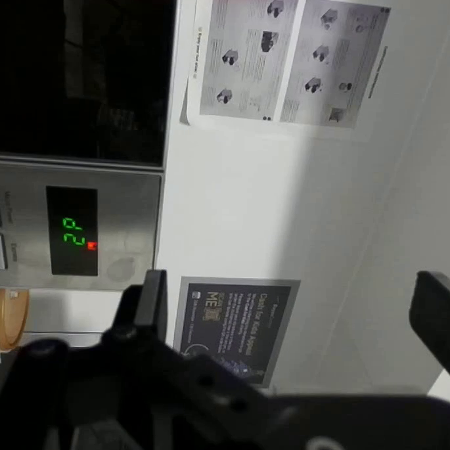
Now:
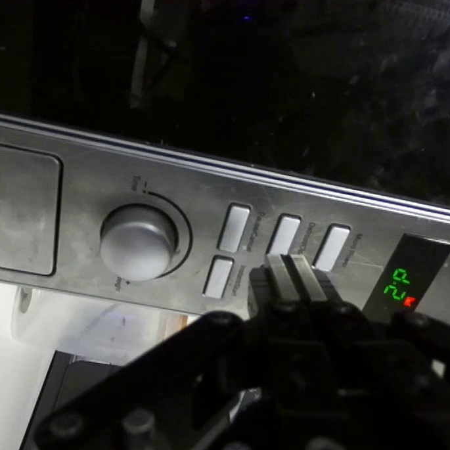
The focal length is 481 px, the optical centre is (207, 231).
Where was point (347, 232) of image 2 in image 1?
out of view
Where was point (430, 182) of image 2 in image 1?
[41, 137]
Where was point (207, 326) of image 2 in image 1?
on the gripper
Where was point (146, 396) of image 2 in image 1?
on the gripper
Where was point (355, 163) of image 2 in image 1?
out of view
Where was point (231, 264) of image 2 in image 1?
out of view
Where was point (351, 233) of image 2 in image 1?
out of view
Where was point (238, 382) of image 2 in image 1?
out of view
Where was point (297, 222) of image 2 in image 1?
out of view
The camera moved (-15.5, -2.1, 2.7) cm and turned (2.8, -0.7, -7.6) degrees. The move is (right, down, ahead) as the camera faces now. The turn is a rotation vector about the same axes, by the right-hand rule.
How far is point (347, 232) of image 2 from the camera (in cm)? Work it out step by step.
Match in image 1: out of view, so can't triangulate
Depth by eye ≈ 20.2 cm
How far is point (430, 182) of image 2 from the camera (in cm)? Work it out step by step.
Match in image 1: (41, 137)
Lens distortion: small
Without the rotation = (41, 137) rotated by (-2.8, 0.7, 7.6) degrees = (61, 141)
Disparity in x = 61 - 430 = -369 px
Pixels from centre = 61 - 207 = -146 px
Depth = (focal length * move right - pixels from centre * move ahead) / disparity = (481 * (-15.5) - (-146) * 2.7) / (-369) = (-7455.5 - (-394.2)) / (-369) = -7061.3 / (-369) = 19.1 cm
